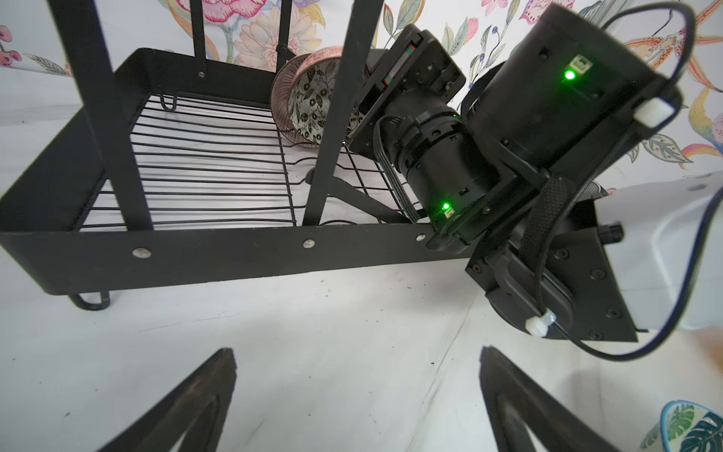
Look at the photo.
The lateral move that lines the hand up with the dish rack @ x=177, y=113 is 22.6 cm to the left.
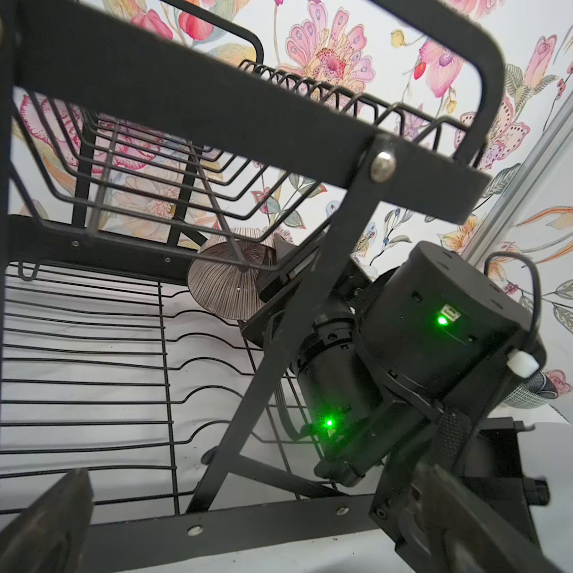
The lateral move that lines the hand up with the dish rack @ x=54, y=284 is 20.8 cm to the left.
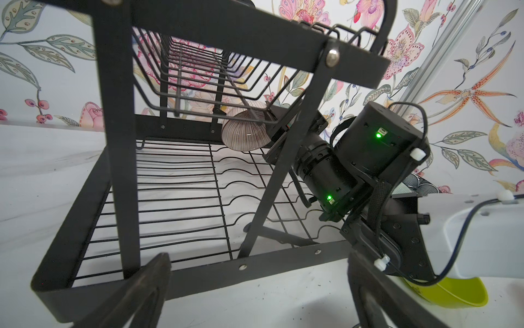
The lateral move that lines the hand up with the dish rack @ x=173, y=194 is 13.5 cm to the left.
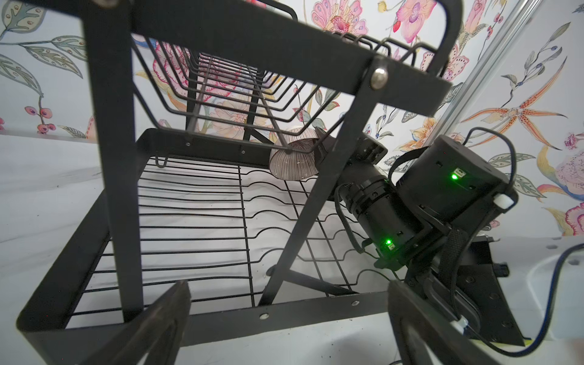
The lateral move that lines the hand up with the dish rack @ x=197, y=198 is 14.1 cm to the left.
